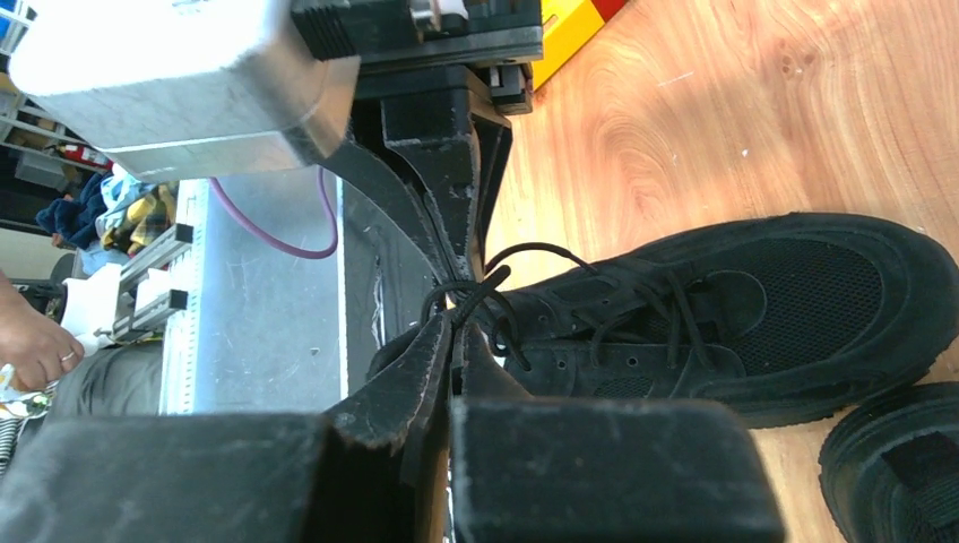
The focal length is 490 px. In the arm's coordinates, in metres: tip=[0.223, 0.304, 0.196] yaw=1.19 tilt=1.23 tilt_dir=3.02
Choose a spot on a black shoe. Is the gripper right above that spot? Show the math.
Black shoe: pixel (890, 449)
Spot straight below the gripper: (576, 349)
Error right in the image ≈ 0.103 m
Error up in the image ≈ -0.040 m
Image right, in the arm's axes = (cos(yaw), sin(yaw)) = (cos(1.19), sin(1.19)) = (0.372, 0.928)
Image up, in the arm's axes = (-sin(yaw), cos(yaw)) = (-0.928, 0.372)
Move = error right · image right + error up · image up = 0.103 · (0.372, 0.928) + (-0.040) · (-0.928, 0.372) = (0.075, 0.081) m
Goal = tip + move = (0.223, 0.304) + (0.075, 0.081) = (0.298, 0.385) m
Length of the move = √(0.075² + 0.081²) = 0.110 m
Lined up (within 0.02 m)? 0.110 ≥ 0.02, so no
